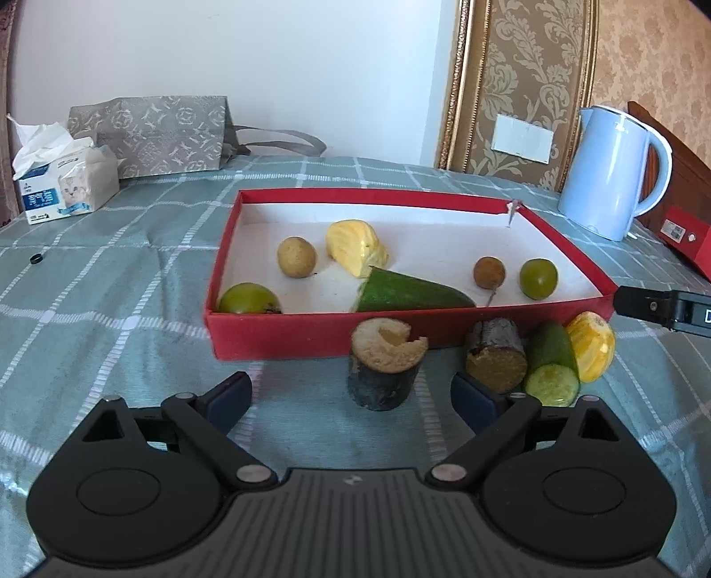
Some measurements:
> If the blue kettle is pushed straight away from the tissue pack, which way does the blue kettle slide in the image, left or right?
A. right
B. left
A
> To widen the gap between the brownish-yellow round fruit @ (294, 251) and the blue kettle, which way in the picture should the brownish-yellow round fruit @ (294, 251) be slid, left or right?
A. left
B. right
A
> Is the brownish-yellow round fruit @ (294, 251) the wrong answer to 'which is more to the left in this image, the brownish-yellow round fruit @ (294, 251) or the tissue pack?'
A. yes
B. no
A
> If a point cloud filter discards everything beyond a cutoff distance, which of the brownish-yellow round fruit @ (294, 251) or the blue kettle could survive while the other is cut?
A. the brownish-yellow round fruit
B. the blue kettle
A
> With a depth crop keeping only points closer than some threshold, which of the tissue pack or the blue kettle could be kept while the other is removed?
A. the tissue pack
B. the blue kettle
A
